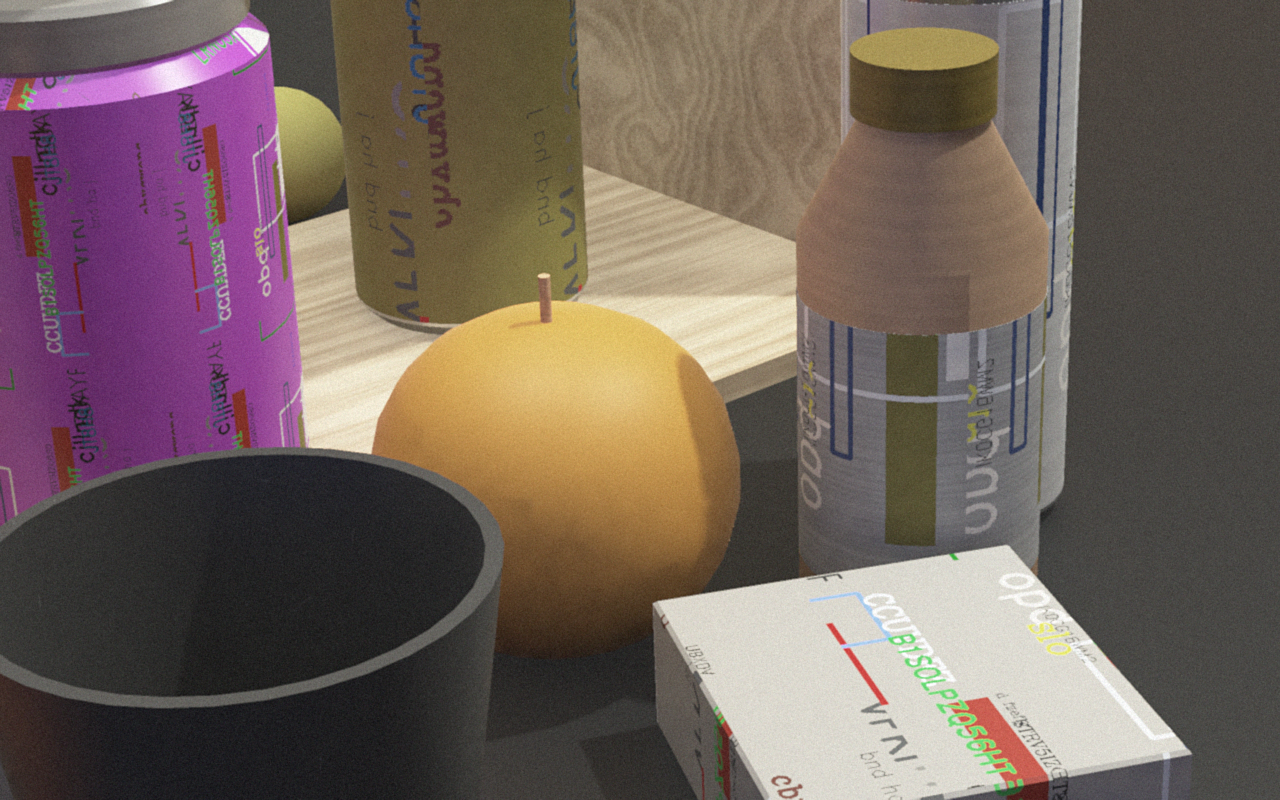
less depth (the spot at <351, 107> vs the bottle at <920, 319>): The bottle at <920, 319>.
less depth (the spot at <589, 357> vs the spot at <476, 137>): The spot at <589, 357>.
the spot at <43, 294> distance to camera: 545 millimetres.
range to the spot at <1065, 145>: 556 millimetres.
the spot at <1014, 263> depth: 504 millimetres.
